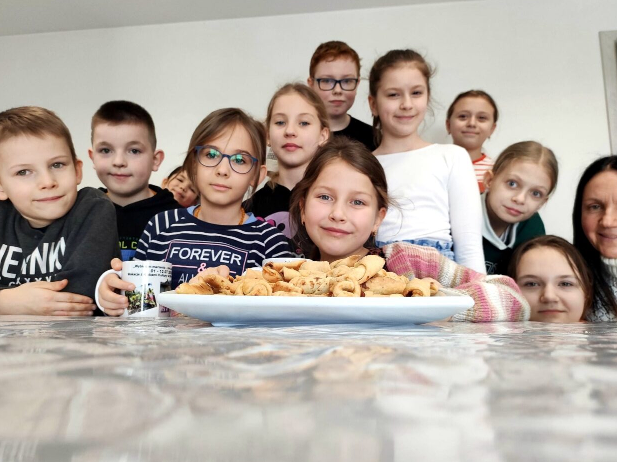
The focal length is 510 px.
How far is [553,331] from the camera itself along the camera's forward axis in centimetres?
35

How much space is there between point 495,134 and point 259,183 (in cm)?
210

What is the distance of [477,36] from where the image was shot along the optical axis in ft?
10.1

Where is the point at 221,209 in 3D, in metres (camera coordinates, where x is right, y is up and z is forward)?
(-0.22, 0.05, 1.29)

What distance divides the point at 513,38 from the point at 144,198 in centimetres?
242

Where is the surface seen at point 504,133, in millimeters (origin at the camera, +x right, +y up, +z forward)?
(1154, 578, 3041)

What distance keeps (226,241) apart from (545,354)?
1055mm

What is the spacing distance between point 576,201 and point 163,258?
112cm

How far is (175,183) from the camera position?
7.51 feet

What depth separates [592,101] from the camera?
2.97 metres

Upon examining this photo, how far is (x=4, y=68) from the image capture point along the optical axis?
11.8 ft

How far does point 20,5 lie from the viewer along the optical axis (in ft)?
10.5

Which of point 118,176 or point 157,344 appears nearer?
point 157,344

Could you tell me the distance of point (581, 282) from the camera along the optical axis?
1.25 metres

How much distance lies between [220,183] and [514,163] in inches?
46.2

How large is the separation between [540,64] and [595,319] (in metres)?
2.26

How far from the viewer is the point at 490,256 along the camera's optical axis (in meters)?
1.83

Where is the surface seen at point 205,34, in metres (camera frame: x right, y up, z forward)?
(-0.68, 1.29, 3.35)

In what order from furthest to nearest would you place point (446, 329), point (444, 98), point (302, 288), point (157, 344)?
point (444, 98) > point (302, 288) > point (446, 329) > point (157, 344)

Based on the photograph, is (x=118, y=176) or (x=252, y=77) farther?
(x=252, y=77)

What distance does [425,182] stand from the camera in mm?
1457

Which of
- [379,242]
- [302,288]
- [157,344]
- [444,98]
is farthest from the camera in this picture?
[444,98]

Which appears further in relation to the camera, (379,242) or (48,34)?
(48,34)
